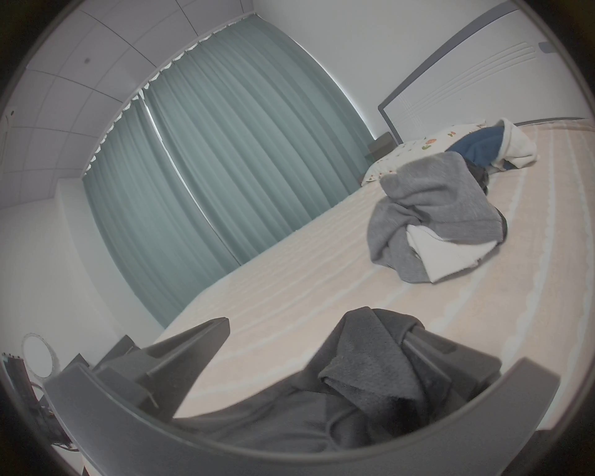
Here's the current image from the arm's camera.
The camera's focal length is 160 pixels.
* **pixel <374, 101> observed depth:** 0.91 m
* **proximity winner pixel <179, 278> vs pixel <249, 158>:** pixel <249, 158>
* **distance camera to pixel <408, 178>:** 0.21 m
* **pixel <294, 168> distance from viewpoint:** 1.29 m
* **range to pixel <267, 145>:** 1.24 m
* **depth of pixel <325, 150>:** 1.28 m
